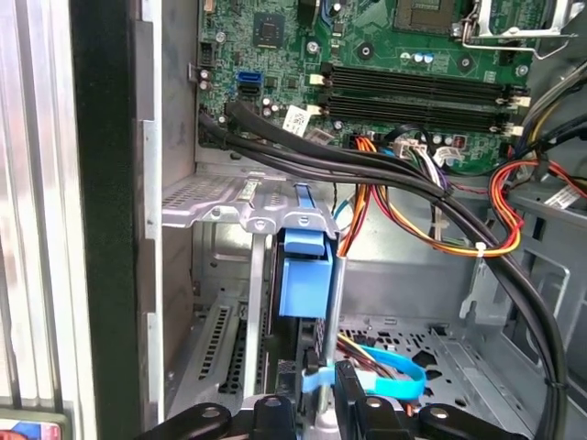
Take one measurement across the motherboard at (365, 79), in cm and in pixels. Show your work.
Actual span: about 24.0 cm
Endpoints: (198, 69), (526, 90)
Span in pixels = sqrt((526 - 198)^2 + (90 - 69)^2) = 329 px
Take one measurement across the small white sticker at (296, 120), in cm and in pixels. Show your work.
Actual span: about 1.7 cm
Endpoints: (285, 116), (307, 124)
Span in pixels = sqrt((307 - 285)^2 + (124 - 116)^2) = 23 px
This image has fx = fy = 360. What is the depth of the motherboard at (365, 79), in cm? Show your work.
Depth = focal length * actual span / span in pixels = 360 * 24.0 / 329 = 26.3 cm
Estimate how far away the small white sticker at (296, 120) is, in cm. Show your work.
Depth = focal length * actual span / span in pixels = 360 * 1.7 / 23 = 26.6 cm
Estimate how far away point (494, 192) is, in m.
0.26
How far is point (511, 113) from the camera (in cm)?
26.7
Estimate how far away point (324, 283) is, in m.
0.16
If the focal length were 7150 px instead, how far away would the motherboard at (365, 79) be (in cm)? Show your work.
Depth = focal length * actual span / span in pixels = 7150 * 24.0 / 329 = 521.6 cm
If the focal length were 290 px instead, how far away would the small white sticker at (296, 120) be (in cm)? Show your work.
Depth = focal length * actual span / span in pixels = 290 * 1.7 / 23 = 21.4 cm
